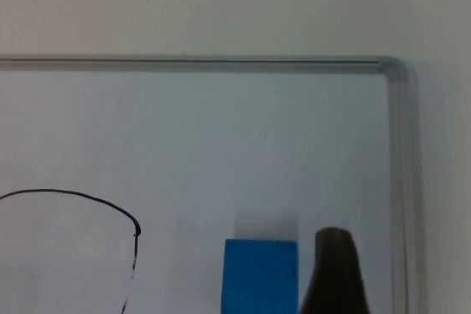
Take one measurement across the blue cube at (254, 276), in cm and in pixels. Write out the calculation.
Actual size ≈ 5.0 cm
Opposite edges: (223, 276), (297, 276)
Apparent size = 297 - 223 = 74 px
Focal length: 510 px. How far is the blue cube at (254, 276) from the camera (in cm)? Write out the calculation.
Distance from the camera = focal length * actual size / apparent size = 510 * 5.0 / 74 = 34.5 cm
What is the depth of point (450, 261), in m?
0.388
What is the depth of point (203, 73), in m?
0.465
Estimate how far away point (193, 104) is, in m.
0.454
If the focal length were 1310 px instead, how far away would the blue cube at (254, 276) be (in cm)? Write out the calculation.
Distance from the camera = focal length * actual size / apparent size = 1310 * 5.0 / 74 = 88.5 cm
